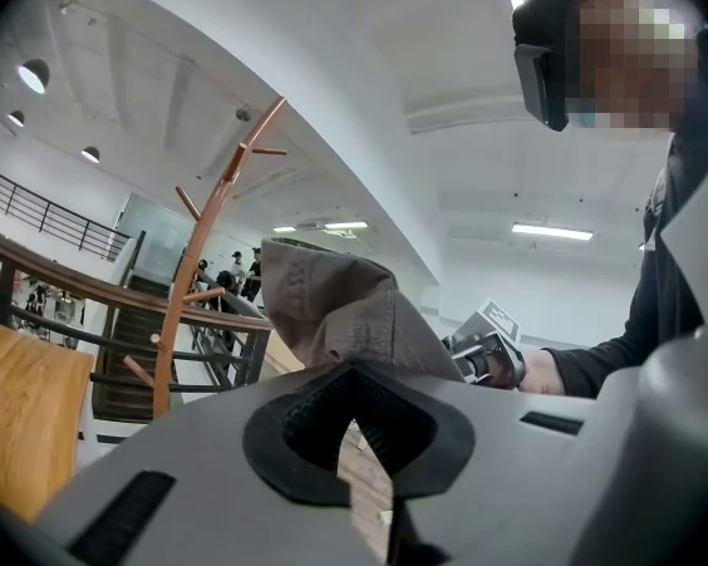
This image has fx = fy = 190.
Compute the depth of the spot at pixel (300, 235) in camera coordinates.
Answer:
14.8 ft
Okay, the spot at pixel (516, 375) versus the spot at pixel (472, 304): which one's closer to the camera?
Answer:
the spot at pixel (516, 375)
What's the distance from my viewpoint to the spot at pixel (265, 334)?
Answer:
2.7 ft
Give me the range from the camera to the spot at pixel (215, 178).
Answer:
10.7 ft
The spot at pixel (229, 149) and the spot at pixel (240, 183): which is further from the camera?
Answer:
the spot at pixel (240, 183)
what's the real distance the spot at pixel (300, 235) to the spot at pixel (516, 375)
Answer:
15.6 ft
